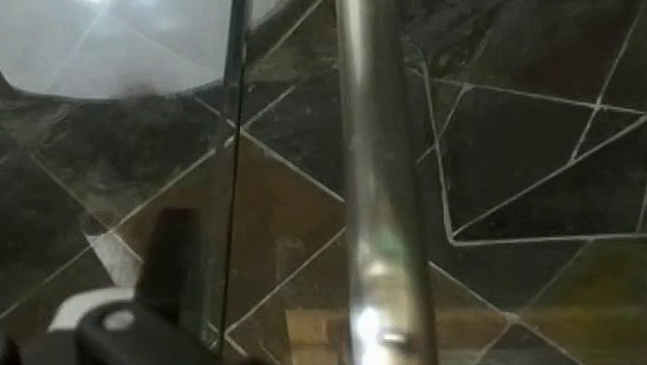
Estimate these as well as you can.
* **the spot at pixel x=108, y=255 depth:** 133 centimetres
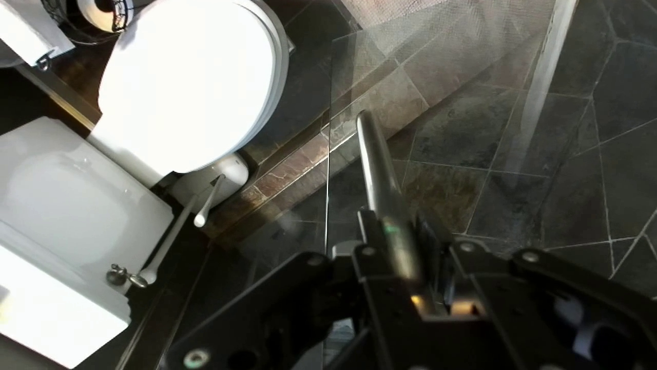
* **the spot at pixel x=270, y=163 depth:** 131 centimetres
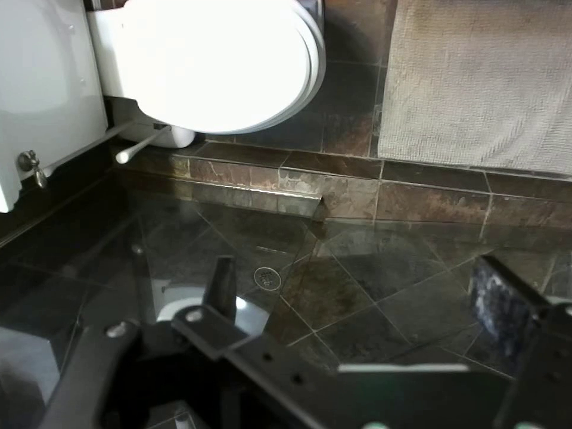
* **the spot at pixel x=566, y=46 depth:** 113 centimetres
